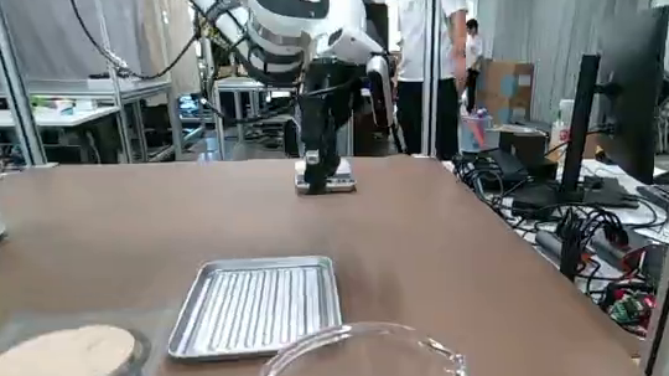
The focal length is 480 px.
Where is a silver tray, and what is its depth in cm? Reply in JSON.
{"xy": [245, 308], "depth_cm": 62.2}
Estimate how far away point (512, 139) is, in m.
1.35
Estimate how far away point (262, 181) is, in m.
1.25
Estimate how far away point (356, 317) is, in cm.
62.2
